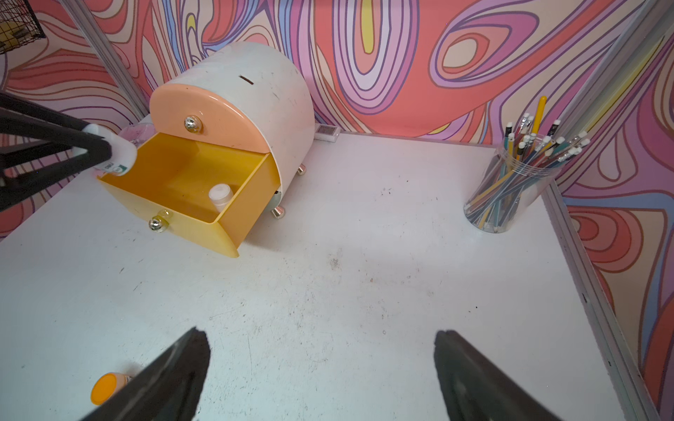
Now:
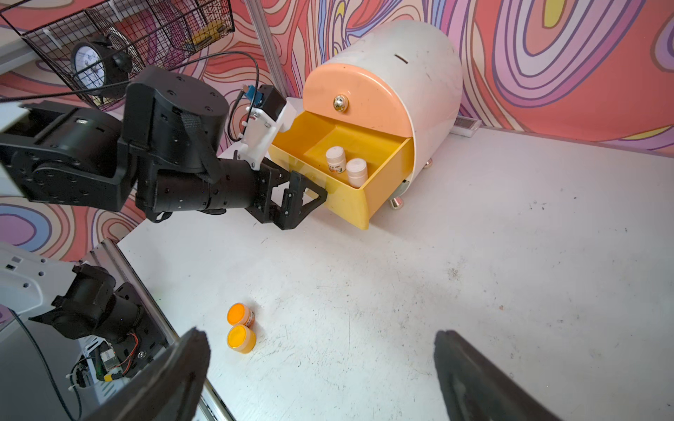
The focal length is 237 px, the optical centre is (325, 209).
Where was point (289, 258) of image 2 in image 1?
[172, 298]
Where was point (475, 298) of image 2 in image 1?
[353, 279]
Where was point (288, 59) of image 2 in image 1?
[140, 72]
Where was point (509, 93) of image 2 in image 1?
[355, 104]
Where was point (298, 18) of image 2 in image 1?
[143, 27]
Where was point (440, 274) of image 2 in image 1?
[324, 267]
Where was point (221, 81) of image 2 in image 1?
[41, 99]
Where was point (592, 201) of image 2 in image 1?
[417, 182]
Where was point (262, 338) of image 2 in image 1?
hidden
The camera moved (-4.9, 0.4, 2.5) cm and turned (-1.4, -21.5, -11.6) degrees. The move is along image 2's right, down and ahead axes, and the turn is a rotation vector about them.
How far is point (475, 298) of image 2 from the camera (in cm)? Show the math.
Match in image 1: (353, 279)
Lens distortion: small
With the camera's turn undone = (353, 279) rotated by (1.4, 21.5, 11.6) degrees = (434, 295)
Disparity in x = 434 - 475 = -41 px
Pixels from centre = 434 - 325 = 109 px
Depth = (focal length * move right - pixels from centre * move ahead) / disparity = (237 * (-4.9) - 109 * 2.5) / (-41) = (-1161.3 - 272.5) / (-41) = -1433.8 / (-41) = 35.0 cm
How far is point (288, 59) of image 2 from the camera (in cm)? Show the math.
Match in image 1: (140, 72)
Lens distortion: small, but non-square pixels can throw off triangulation
Estimated depth ≈ 84.2 cm
